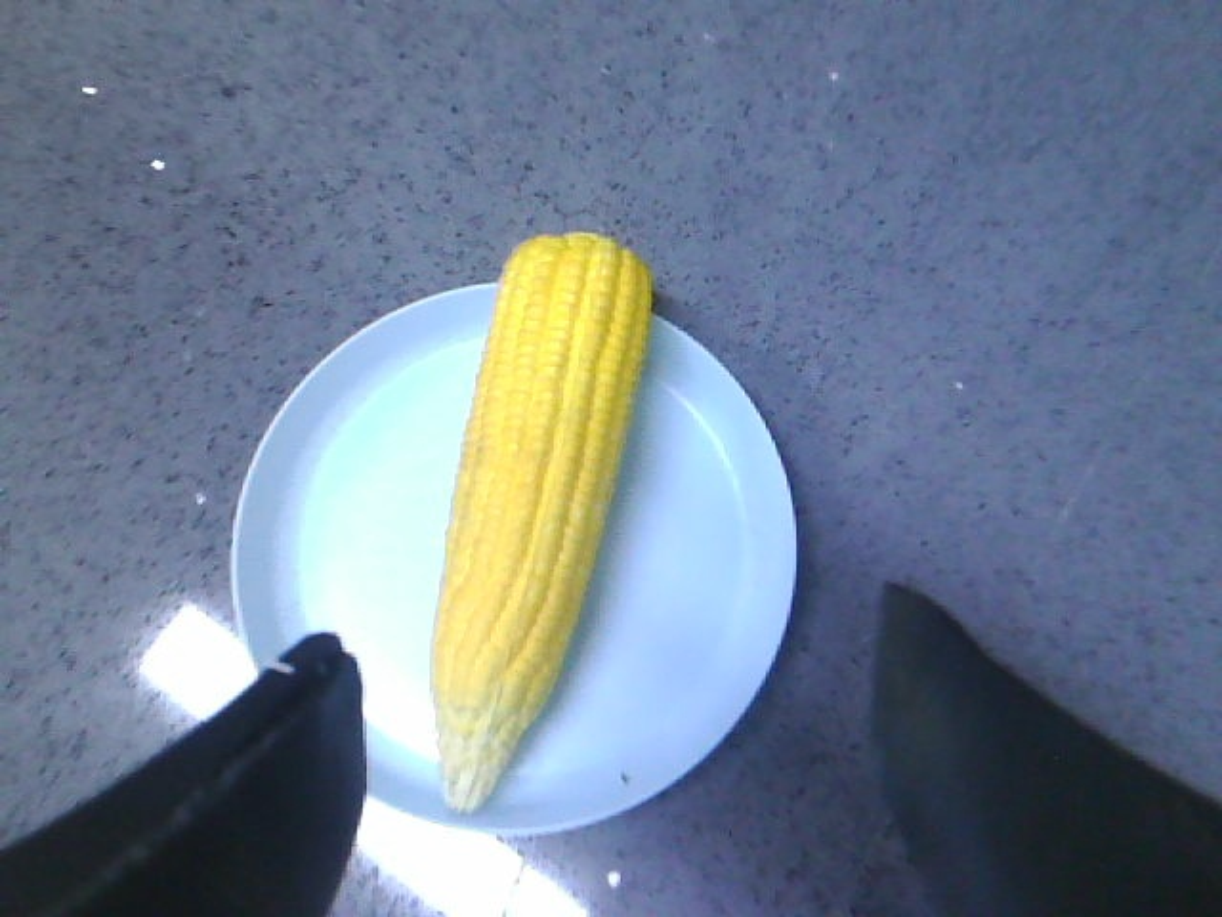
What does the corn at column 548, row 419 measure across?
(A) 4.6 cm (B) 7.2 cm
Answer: (A)
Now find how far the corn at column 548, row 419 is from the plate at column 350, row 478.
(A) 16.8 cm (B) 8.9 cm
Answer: (B)
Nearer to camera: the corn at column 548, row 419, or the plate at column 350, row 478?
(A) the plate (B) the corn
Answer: (B)
